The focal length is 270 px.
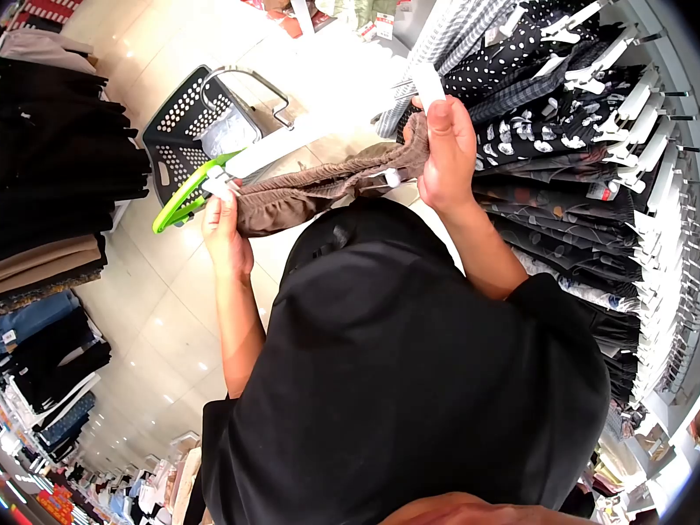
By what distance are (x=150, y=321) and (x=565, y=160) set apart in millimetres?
2182

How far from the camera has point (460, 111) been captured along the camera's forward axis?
0.219m

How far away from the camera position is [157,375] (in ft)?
5.409

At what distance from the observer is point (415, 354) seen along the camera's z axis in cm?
19.6

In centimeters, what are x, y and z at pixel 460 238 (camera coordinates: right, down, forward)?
(13.5, -2.9, 31.1)

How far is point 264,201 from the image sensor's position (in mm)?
336

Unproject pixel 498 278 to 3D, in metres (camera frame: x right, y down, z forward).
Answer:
(0.191, 0.021, 0.308)

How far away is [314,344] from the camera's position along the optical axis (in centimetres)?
24.8

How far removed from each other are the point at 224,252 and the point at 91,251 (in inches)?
50.85

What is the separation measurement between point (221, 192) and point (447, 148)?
27.1 cm

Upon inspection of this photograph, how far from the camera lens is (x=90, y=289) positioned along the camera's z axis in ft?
4.672

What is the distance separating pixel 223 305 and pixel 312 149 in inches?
42.12

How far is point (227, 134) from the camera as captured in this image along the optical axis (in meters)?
1.081

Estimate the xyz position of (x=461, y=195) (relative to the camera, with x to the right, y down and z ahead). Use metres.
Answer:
(0.115, -0.068, 0.254)

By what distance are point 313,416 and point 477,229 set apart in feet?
0.832

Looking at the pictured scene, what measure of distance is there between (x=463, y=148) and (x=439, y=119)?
0.039m

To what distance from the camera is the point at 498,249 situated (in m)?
0.300

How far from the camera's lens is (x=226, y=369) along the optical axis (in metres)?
0.372
